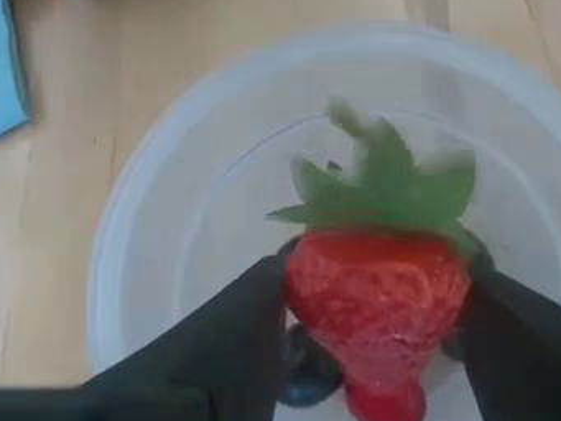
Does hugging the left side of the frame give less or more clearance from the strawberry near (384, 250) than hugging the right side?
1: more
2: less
1

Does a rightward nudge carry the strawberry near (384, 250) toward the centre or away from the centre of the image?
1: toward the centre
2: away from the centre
2

